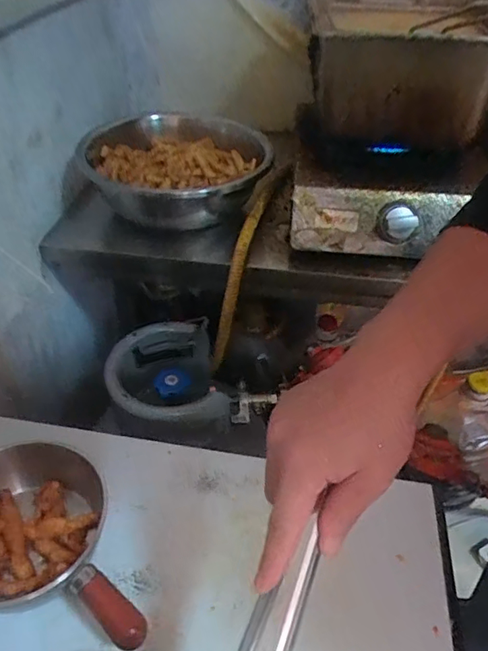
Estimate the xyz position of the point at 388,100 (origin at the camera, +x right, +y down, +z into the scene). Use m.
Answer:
(0.180, -0.280, 0.649)

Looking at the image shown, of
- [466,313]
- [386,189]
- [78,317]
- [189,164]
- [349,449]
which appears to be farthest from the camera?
[78,317]

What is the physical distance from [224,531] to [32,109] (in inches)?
26.35

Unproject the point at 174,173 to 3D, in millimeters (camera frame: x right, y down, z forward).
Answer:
(-105, -230, 787)

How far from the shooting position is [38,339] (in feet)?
2.63

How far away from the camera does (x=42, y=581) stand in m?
0.45

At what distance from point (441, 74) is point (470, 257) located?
37.8 cm

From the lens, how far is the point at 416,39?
1.937 ft

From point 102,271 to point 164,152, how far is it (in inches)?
9.12

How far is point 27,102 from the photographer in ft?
2.54

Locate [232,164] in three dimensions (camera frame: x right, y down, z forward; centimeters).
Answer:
(-1.9, -25.4, 82.3)

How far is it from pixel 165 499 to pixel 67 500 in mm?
100

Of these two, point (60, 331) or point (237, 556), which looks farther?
point (60, 331)

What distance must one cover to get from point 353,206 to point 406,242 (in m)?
0.09

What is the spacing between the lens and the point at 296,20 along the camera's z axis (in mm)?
945

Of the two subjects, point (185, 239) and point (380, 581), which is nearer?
point (380, 581)

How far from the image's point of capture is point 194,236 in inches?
30.52

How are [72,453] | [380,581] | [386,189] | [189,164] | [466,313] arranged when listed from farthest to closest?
[189,164], [386,189], [72,453], [380,581], [466,313]

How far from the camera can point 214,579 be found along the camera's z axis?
48.1cm

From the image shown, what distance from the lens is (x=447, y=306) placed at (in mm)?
346

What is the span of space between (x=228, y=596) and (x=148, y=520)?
0.11 m

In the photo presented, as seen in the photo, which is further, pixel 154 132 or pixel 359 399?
pixel 154 132

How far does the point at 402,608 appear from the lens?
1.540 feet
